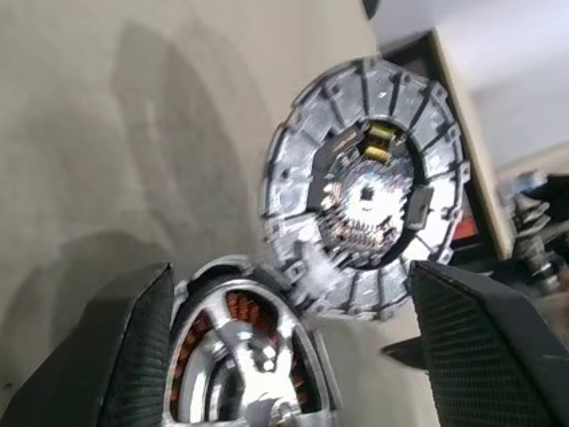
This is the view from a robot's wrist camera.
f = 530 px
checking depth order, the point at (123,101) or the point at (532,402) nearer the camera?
the point at (532,402)
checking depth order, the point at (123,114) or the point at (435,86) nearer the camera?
the point at (123,114)
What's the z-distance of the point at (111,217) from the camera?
~0.135 metres
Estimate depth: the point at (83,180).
~0.130 metres
